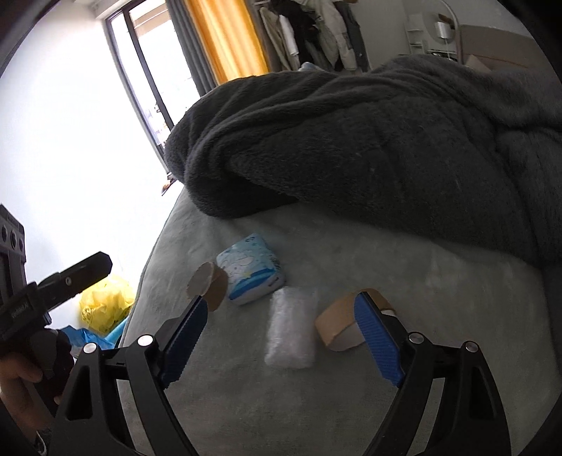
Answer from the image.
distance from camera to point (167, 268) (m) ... 0.264
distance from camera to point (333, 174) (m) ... 0.202
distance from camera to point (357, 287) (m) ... 0.181
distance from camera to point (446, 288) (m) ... 0.147
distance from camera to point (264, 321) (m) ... 0.177
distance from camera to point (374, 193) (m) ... 0.194
